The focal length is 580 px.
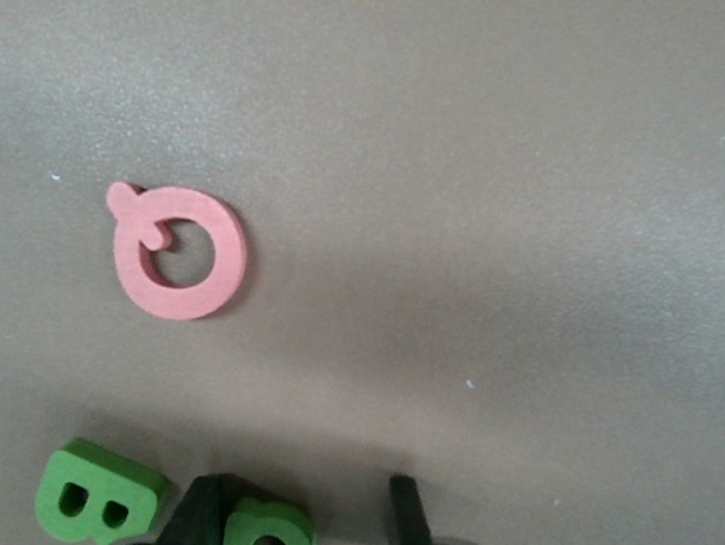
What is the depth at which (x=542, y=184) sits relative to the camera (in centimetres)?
14.6

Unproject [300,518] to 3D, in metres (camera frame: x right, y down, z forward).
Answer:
(-0.016, 0.064, 0.146)

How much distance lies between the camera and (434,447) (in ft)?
0.499

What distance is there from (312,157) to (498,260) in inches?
2.10

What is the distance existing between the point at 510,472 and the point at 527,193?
0.073 m

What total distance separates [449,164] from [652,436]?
0.291 ft

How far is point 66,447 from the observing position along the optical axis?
0.147m

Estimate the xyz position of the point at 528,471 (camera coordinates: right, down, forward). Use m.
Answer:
(0.044, 0.053, 0.153)

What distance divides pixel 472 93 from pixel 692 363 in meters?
0.089

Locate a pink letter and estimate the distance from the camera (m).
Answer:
(179, 253), 0.148 m

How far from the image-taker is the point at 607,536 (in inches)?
6.06

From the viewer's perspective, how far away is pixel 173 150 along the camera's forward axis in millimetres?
146

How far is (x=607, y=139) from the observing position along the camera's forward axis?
145 mm

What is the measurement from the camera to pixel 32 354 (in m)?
0.151

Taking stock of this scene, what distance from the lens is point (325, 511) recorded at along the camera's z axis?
0.154 metres
